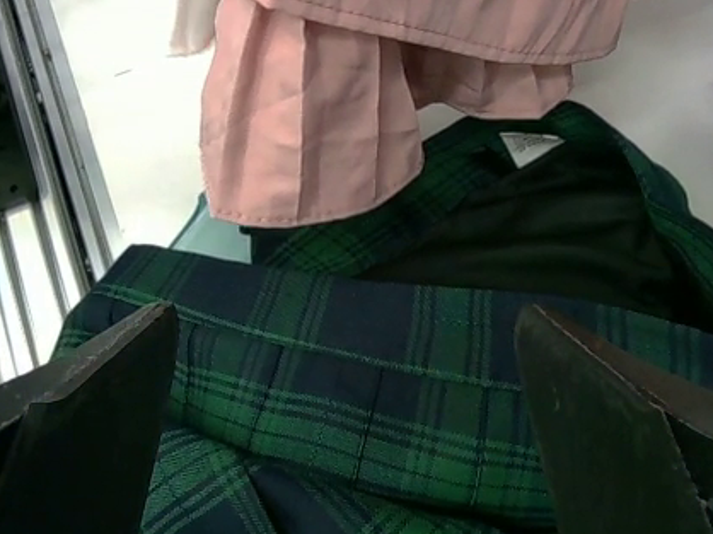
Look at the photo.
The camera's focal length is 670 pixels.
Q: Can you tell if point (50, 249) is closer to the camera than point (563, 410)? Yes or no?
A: No
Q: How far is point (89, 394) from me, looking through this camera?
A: Its depth is about 10.1 centimetres.
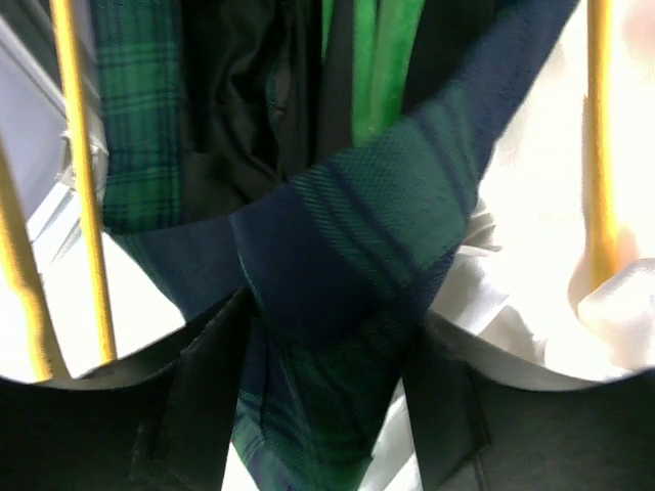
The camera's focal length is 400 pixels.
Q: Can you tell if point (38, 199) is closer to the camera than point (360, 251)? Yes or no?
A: No
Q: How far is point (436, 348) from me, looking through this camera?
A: Its depth is about 9.5 centimetres.
